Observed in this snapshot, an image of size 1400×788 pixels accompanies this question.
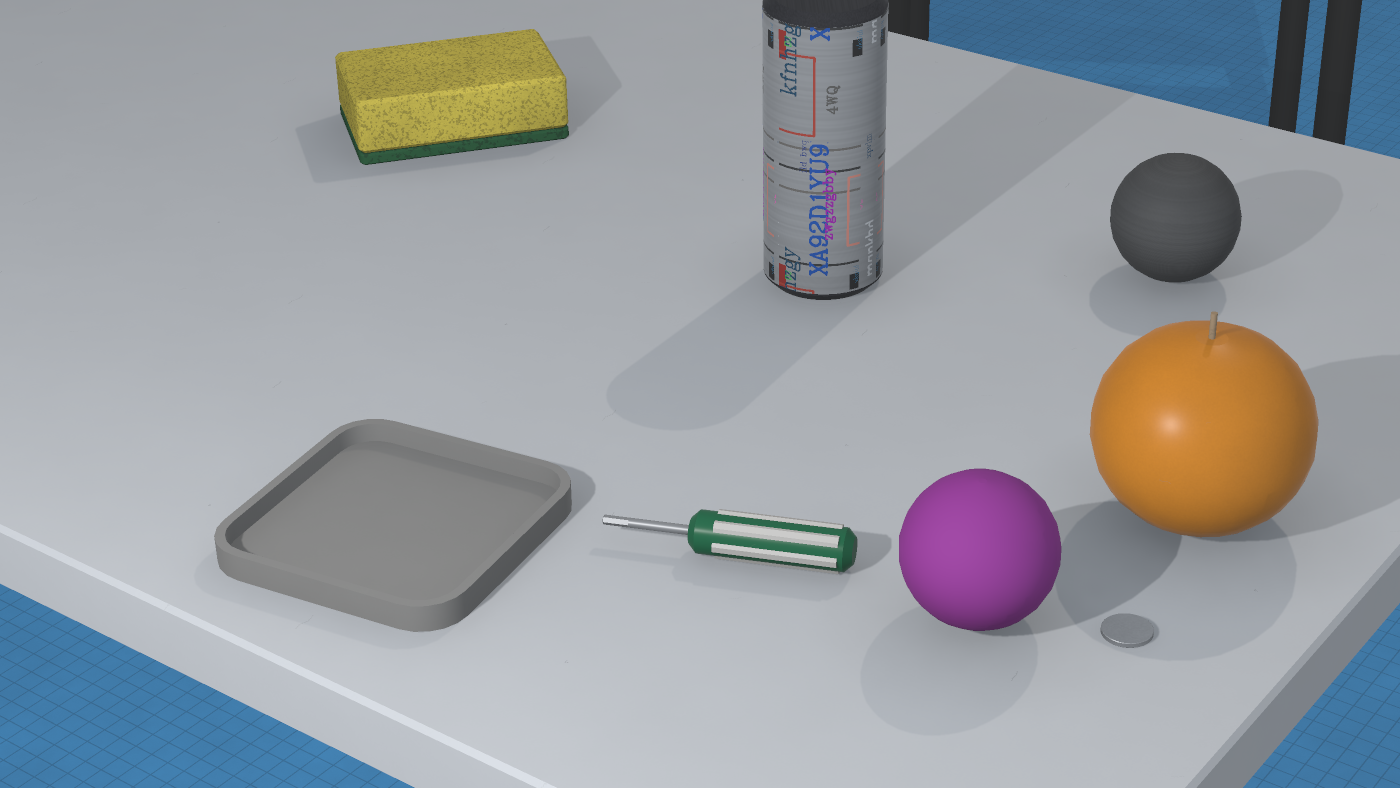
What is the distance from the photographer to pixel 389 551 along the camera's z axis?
0.932 meters

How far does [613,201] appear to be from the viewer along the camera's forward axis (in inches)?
46.97

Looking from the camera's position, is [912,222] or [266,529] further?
[912,222]

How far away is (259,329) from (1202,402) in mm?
420

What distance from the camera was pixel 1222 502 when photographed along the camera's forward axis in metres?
0.899

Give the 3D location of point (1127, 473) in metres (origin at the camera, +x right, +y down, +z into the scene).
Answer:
(0.155, 0.029, 0.909)

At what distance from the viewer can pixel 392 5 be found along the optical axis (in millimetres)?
1417

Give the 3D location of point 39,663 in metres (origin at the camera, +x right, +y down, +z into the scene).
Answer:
(-0.504, 0.205, 1.917)

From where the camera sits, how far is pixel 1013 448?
0.993 m

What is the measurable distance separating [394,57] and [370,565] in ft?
1.355

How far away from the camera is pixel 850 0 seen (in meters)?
1.048

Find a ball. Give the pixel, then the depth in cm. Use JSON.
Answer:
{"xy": [979, 549], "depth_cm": 85.2}

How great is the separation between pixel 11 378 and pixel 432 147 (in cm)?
26.7

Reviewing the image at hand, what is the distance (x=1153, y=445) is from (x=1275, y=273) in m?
0.250

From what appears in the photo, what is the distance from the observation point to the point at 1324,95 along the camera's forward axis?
7.079 feet

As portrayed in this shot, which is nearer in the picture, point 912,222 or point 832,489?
point 832,489

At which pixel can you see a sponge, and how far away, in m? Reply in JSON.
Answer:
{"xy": [451, 96], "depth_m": 1.227}

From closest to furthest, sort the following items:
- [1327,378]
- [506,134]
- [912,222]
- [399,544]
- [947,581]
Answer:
[947,581] → [399,544] → [1327,378] → [912,222] → [506,134]

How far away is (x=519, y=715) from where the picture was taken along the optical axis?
850 millimetres
